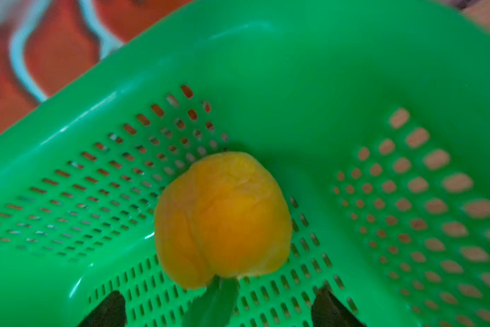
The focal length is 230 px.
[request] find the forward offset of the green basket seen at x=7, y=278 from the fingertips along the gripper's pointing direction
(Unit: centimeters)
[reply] 3 centimeters.
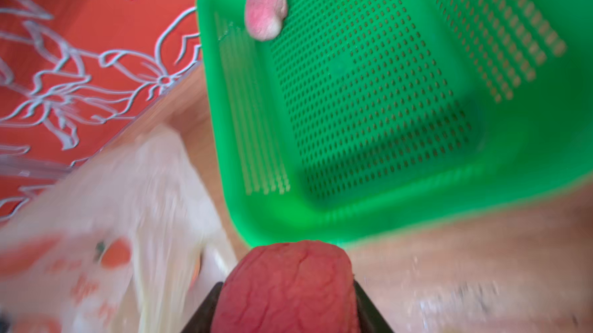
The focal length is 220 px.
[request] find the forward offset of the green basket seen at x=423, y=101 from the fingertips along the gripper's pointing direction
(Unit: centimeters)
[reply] 17 centimeters.
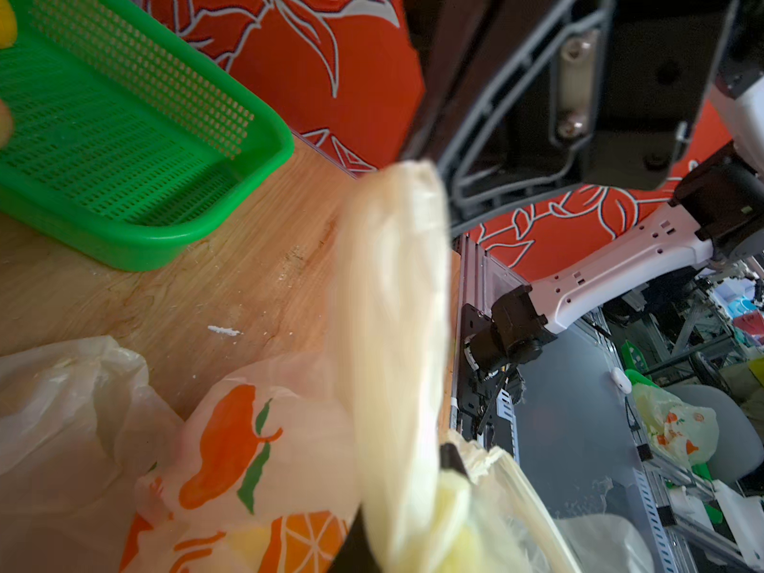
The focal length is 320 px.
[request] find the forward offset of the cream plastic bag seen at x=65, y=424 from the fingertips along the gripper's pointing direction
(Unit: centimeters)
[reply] 9 centimeters.
